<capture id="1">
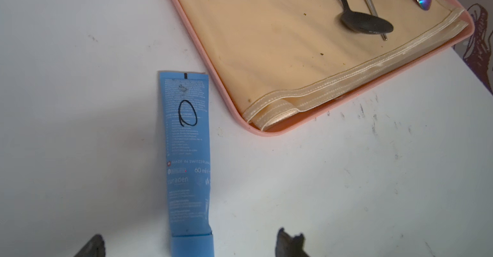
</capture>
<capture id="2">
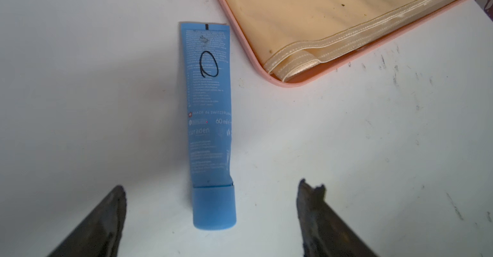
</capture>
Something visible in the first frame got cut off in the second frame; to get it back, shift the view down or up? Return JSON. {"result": "up"}
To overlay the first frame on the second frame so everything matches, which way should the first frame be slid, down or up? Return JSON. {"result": "up"}
